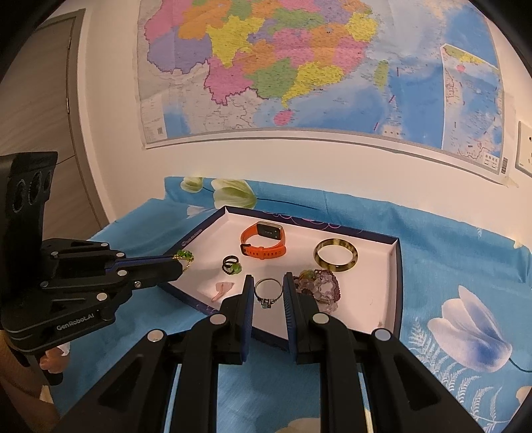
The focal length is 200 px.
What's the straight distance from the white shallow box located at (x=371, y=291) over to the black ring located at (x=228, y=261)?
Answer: ~188 mm
